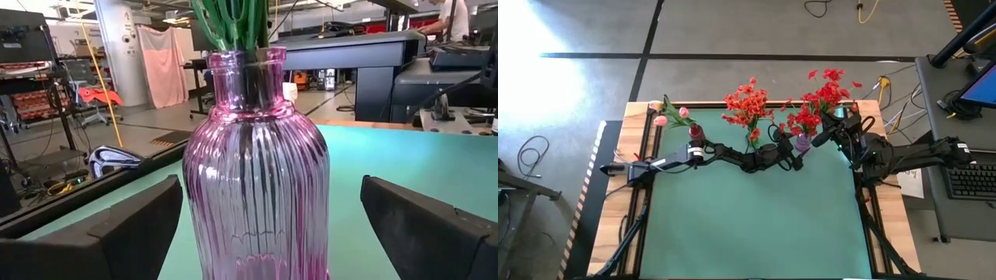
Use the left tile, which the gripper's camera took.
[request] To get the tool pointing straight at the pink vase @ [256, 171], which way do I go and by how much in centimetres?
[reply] left by 0.8 cm and up by 1.6 cm
